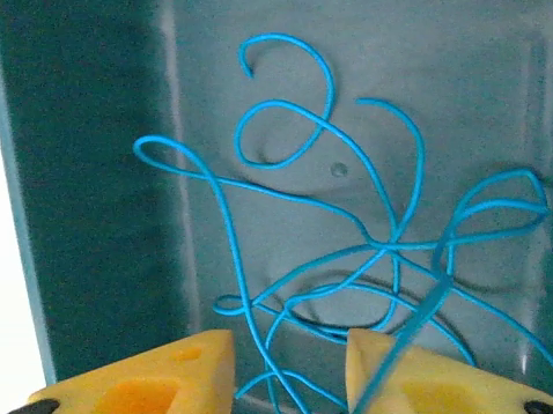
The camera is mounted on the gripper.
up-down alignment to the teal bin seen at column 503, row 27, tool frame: Up by 6 cm
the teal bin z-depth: 13 cm
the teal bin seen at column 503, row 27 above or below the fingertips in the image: Above
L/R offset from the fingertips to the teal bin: Right by 6 cm
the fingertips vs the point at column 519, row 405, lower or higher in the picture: Higher
